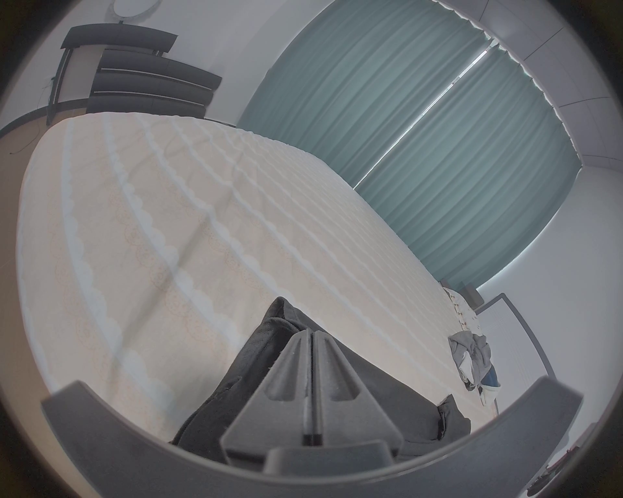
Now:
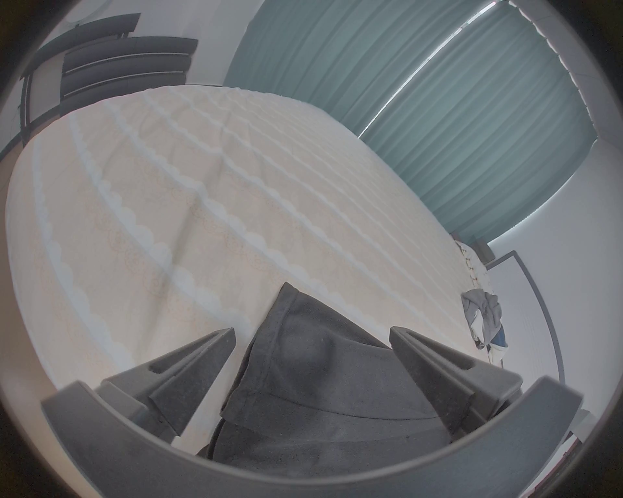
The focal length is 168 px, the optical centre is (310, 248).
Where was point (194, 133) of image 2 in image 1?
[211, 164]
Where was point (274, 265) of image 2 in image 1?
[265, 285]
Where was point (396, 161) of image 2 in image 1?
[387, 211]
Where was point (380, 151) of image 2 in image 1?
[372, 202]
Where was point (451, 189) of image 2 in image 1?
[439, 238]
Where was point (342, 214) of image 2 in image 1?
[330, 252]
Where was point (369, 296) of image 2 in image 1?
[350, 327]
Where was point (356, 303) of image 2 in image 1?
[337, 331]
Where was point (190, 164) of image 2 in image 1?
[204, 190]
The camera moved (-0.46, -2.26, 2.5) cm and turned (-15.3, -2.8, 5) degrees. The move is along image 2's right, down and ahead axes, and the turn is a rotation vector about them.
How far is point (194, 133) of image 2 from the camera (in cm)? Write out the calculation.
Match in image 1: (211, 164)
Lens distortion: too large to triangulate
Depth: about 19.9 cm
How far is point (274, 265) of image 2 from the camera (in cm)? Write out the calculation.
Match in image 1: (265, 285)
Lens distortion: small
With the camera's turn undone = (265, 285) rotated by (15.3, 2.8, -5) degrees = (276, 243)
Disparity in y = 243 - 265 = -22 px
Pixels from centre = 243 - 248 = -5 px
Depth = (focal length * move down - pixels from centre * move ahead) / disparity = (168 * (-2.26) - (-5) * 2.5) / (-22) = (-379.68 - (-12.5)) / (-22) = -367.18 / (-22) = 16.7 cm
